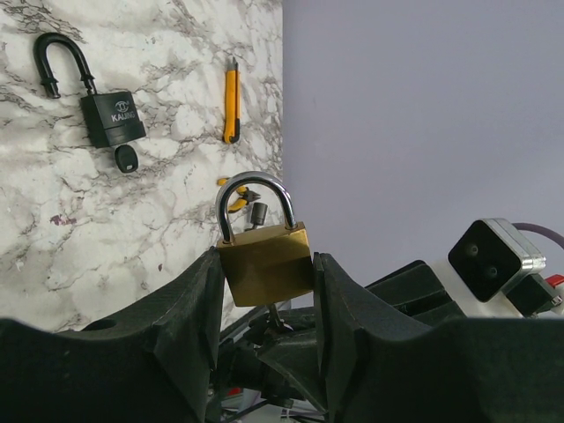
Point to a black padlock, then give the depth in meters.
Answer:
(113, 119), 0.326 meters

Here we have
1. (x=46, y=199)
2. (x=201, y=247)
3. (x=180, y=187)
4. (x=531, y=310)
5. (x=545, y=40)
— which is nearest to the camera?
(x=531, y=310)

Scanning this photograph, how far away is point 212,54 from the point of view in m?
0.539

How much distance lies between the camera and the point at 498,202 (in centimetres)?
72.7

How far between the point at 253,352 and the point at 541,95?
0.755 meters

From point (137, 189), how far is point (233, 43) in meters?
0.354

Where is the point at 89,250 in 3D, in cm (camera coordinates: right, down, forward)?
(-19.1, 3.4, 33.5)

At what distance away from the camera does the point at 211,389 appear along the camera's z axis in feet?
1.765

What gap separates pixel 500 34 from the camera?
708 millimetres

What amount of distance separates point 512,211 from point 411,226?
203mm

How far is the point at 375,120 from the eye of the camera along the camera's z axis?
0.801 meters

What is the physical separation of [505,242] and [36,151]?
1.165 ft

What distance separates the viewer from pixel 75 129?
31.8 cm

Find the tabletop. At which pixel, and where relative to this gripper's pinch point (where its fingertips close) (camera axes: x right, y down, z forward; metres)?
(53, 229), offset (-0.197, -0.007, 0.151)

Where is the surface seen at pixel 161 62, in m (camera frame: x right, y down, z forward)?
(-0.154, -0.192, 0.428)

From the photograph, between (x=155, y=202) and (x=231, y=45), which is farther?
(x=231, y=45)

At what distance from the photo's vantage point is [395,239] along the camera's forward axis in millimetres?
801

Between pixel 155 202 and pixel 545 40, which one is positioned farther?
pixel 545 40

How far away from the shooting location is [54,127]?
299mm
